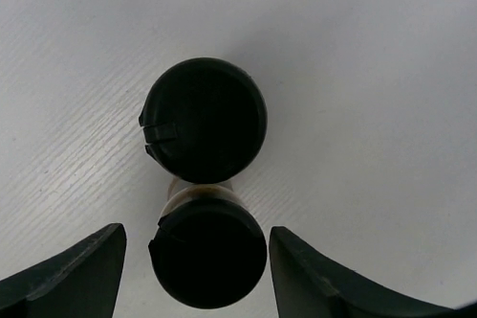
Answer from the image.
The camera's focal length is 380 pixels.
The estimated depth of the round black cap at (x=208, y=251) from the camera is five inches.
